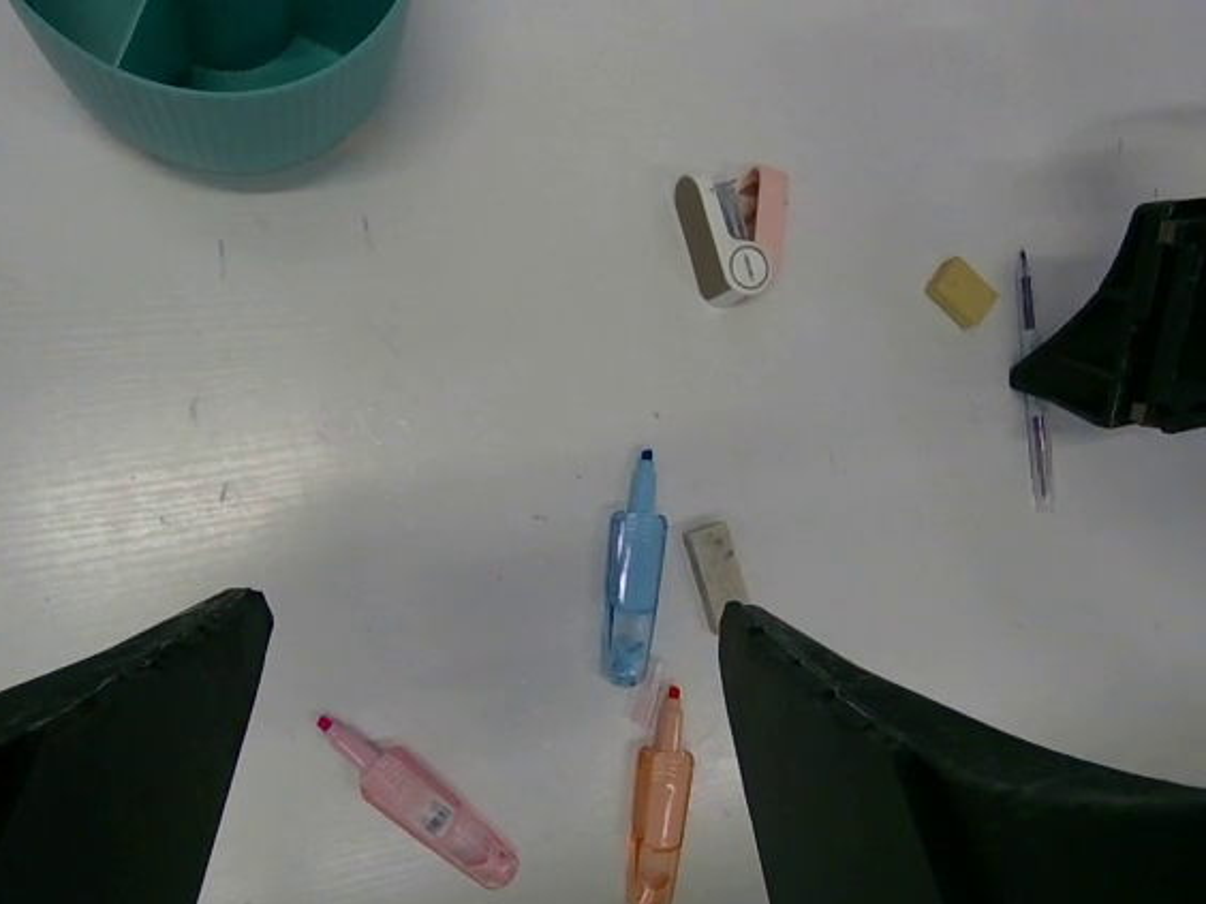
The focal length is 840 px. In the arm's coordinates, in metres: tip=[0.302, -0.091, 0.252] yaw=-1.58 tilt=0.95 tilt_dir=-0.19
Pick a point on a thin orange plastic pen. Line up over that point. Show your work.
Thin orange plastic pen: pixel (661, 768)
Going straight down, the gripper lands at: (376, 578)
Error right in the picture ≈ 0.137 m
Error up in the picture ≈ -0.091 m
Picture right, in the arm's axes = (cos(yaw), sin(yaw)) = (cos(-1.58), sin(-1.58)) = (-0.009, -1.000)
Picture up, in the arm's axes = (-sin(yaw), cos(yaw)) = (1.000, -0.009)
Move = error right · picture right + error up · picture up = 0.137 · (-0.009, -1.000) + (-0.091) · (1.000, -0.009) = (-0.092, -0.136) m
Target = tip + move = (0.302, -0.091) + (-0.092, -0.136) = (0.210, -0.227) m
Distance to move = √((-0.092)² + (-0.136)²) = 0.164 m
Lined up already (within 0.02 m)? 0.164 ≥ 0.02, so no
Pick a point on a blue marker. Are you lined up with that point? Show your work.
Blue marker: pixel (638, 533)
Going straight down, the gripper lands at: (376, 578)
Error right in the picture ≈ 0.121 m
Error up in the picture ≈ 0.023 m
Picture right, in the arm's axes = (cos(yaw), sin(yaw)) = (cos(-1.58), sin(-1.58)) = (-0.009, -1.000)
Picture up, in the arm's axes = (-sin(yaw), cos(yaw)) = (1.000, -0.009)
Move = error right · picture right + error up · picture up = 0.121 · (-0.009, -1.000) + 0.023 · (1.000, -0.009) = (0.022, -0.121) m
Target = tip + move = (0.302, -0.091) + (0.022, -0.121) = (0.324, -0.212) m
Distance to move = √(0.022² + (-0.121)²) = 0.123 m
Lined up (within 0.02 m)? 0.123 ≥ 0.02, so no
